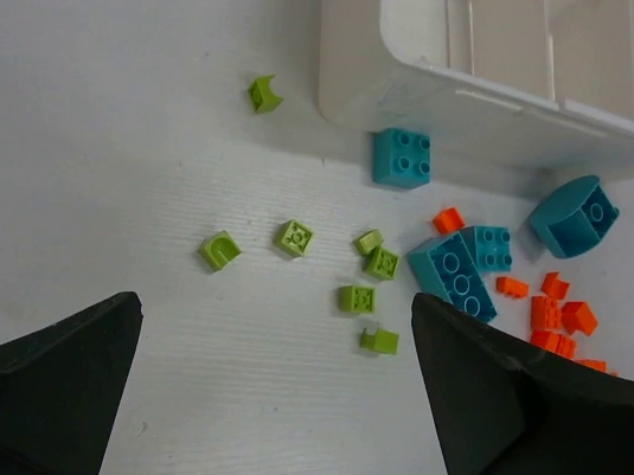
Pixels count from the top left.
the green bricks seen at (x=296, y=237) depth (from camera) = 11 in.
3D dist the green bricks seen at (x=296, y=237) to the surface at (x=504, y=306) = 7 in.
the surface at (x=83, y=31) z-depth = 10 in.
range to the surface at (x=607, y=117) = 11 in.
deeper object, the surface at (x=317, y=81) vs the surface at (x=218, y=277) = The surface at (x=317, y=81).
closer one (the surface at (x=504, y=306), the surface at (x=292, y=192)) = The surface at (x=292, y=192).
